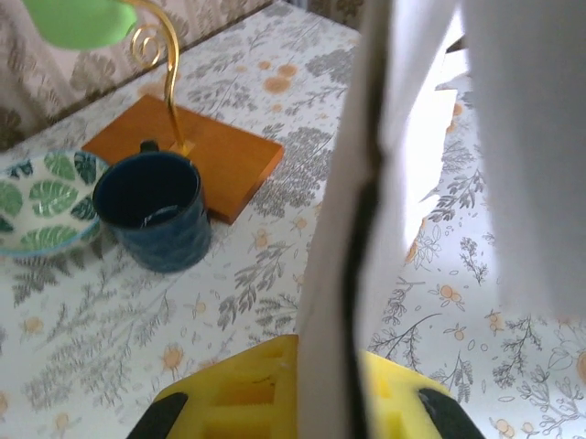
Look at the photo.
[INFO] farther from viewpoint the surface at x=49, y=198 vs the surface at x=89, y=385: surface at x=49, y=198
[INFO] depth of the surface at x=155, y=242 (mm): 296
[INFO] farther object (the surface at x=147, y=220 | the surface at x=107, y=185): surface at x=147, y=220
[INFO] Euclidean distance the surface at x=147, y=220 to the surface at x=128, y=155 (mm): 99
